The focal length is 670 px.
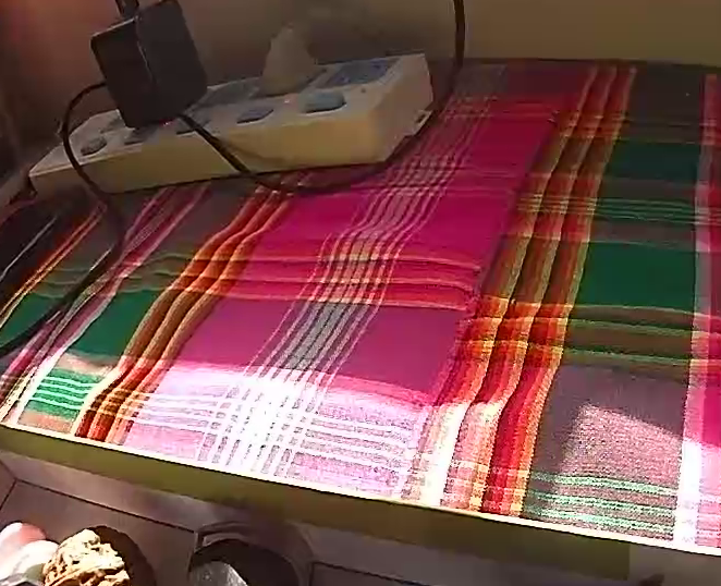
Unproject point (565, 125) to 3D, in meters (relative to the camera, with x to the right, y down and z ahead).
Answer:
(0.090, -0.080, 0.293)

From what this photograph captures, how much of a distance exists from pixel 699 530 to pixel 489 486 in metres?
0.052

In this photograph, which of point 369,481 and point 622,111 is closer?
point 369,481

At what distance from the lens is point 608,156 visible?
0.264m

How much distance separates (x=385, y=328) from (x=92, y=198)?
0.251 m

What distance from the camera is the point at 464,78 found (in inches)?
14.19

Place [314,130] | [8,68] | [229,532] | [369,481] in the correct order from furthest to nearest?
[8,68]
[314,130]
[369,481]
[229,532]

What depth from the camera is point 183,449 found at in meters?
0.196

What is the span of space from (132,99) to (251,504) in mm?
299

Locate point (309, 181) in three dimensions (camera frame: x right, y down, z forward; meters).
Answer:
(-0.025, -0.052, 0.308)

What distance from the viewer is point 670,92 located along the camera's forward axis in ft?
0.990

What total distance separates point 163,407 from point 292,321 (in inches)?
2.06

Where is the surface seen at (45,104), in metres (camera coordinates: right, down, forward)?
(-0.284, -0.177, 0.535)

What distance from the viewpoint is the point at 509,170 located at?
272mm

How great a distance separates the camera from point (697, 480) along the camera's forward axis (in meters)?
0.139

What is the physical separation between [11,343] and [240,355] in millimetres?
145

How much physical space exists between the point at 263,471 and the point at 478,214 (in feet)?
0.418

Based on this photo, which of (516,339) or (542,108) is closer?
(516,339)

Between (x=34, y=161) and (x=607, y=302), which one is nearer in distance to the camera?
(x=607, y=302)

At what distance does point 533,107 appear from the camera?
1.031 ft

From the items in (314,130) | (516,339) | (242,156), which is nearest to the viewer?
(516,339)

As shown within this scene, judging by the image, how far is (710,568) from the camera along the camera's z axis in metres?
0.093

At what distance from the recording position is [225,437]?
0.194 metres
